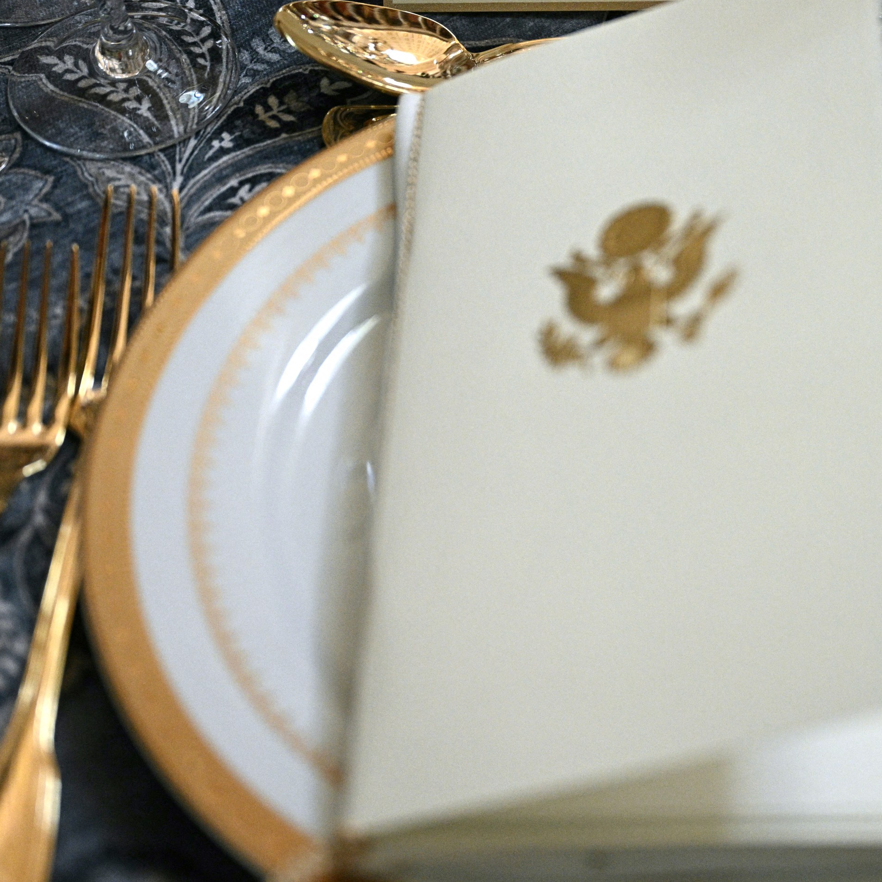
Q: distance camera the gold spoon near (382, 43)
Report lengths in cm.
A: Around 49.3 cm.
